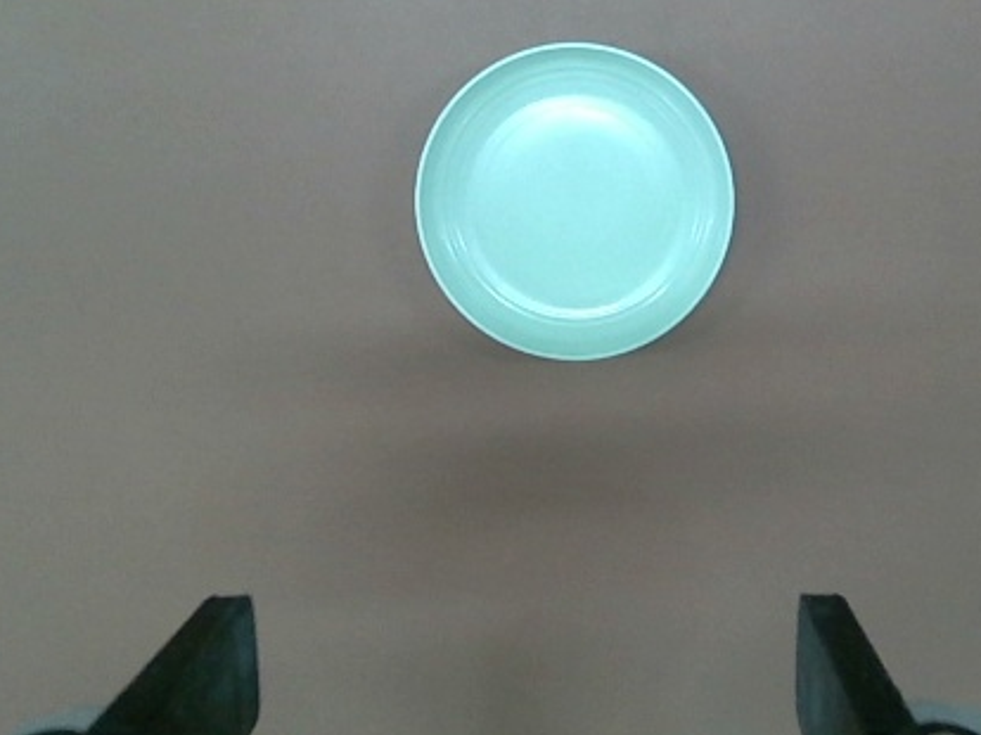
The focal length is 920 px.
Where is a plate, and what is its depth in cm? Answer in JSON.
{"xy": [572, 174], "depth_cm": 58.7}
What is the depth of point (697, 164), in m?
0.579
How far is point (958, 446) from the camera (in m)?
0.621
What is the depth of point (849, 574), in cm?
63.5
